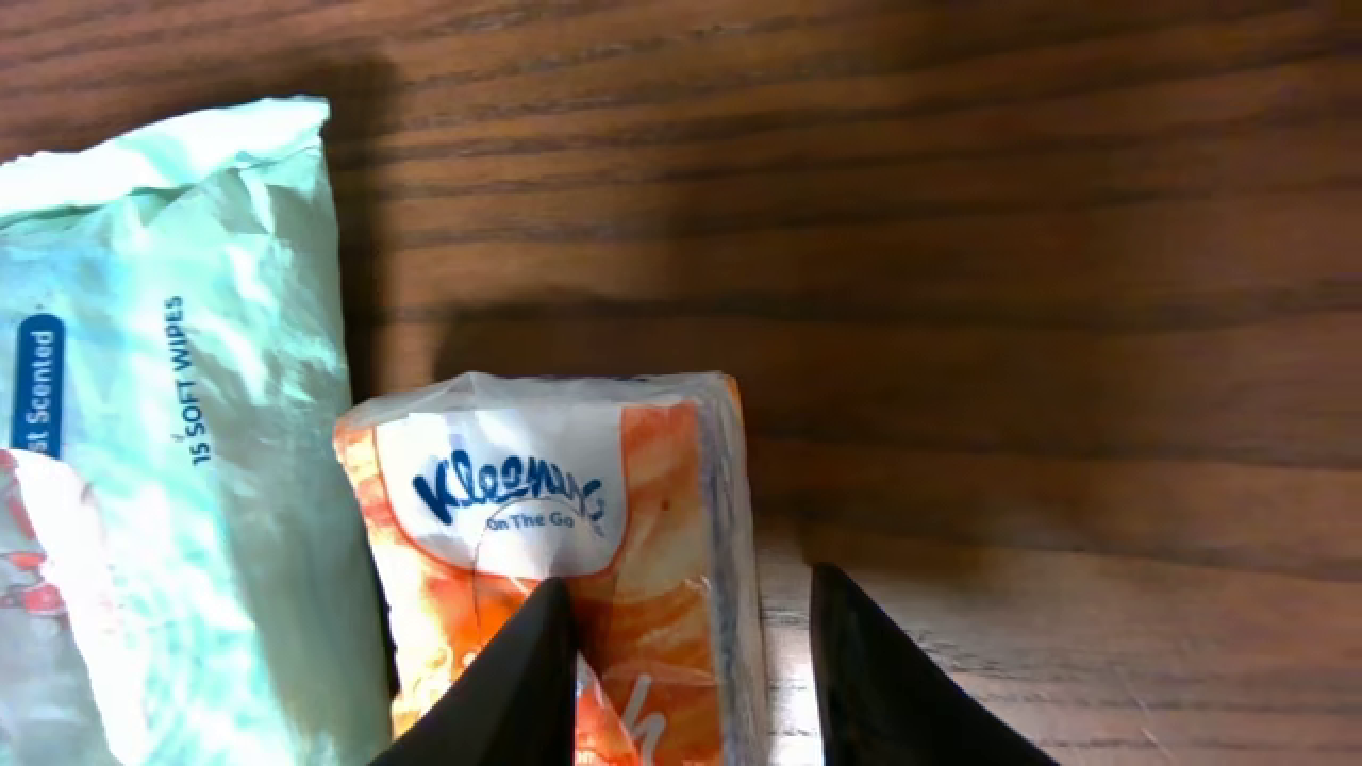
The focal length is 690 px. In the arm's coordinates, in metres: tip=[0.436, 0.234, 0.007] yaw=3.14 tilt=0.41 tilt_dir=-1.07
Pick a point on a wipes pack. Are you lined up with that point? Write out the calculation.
Wipes pack: at (173, 384)
Spot straight below the gripper: (673, 633)
Gap right in the image ≈ -0.061 m
Gap up in the image ≈ 0.035 m
Image right, in the arm's axes = (cos(yaw), sin(yaw)) = (cos(3.14), sin(3.14)) = (-1.000, 0.002)
Image up, in the arm's axes = (-sin(yaw), cos(yaw)) = (-0.002, -1.000)
Move = gap right × image right + gap up × image up = -0.061 × (-1.000, 0.002) + 0.035 × (-0.002, -1.000) = (0.061, -0.035) m
Target = tip + move = (0.436, 0.234) + (0.061, -0.035) = (0.497, 0.199) m
Length of the move = √(0.061² + (-0.035)²) = 0.070 m
Lined up (within 0.02 m)? 0.070 ≥ 0.02, so no
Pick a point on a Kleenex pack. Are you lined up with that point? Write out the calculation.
Kleenex pack: at (556, 511)
Spot straight below the gripper: (673, 633)
Gap right in the image ≈ -0.013 m
Gap up in the image ≈ 0.020 m
Image right, in the arm's axes = (cos(yaw), sin(yaw)) = (cos(3.14), sin(3.14)) = (-1.000, 0.002)
Image up, in the arm's axes = (-sin(yaw), cos(yaw)) = (-0.002, -1.000)
Move = gap right × image right + gap up × image up = -0.013 × (-1.000, 0.002) + 0.020 × (-0.002, -1.000) = (0.013, -0.020) m
Target = tip + move = (0.436, 0.234) + (0.013, -0.020) = (0.449, 0.214) m
Length of the move = √(0.013² + (-0.020)²) = 0.024 m
Lined up (within 0.02 m)? 0.024 ≥ 0.02, so no
